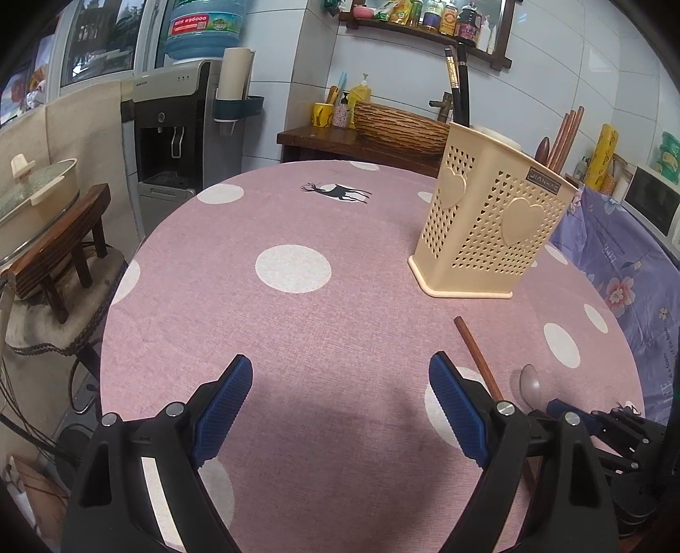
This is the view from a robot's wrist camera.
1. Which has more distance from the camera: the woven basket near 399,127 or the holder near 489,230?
the woven basket
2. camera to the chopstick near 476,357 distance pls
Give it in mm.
~190 millimetres
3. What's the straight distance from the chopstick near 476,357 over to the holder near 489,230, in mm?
~108 millimetres
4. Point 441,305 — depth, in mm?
~235 millimetres
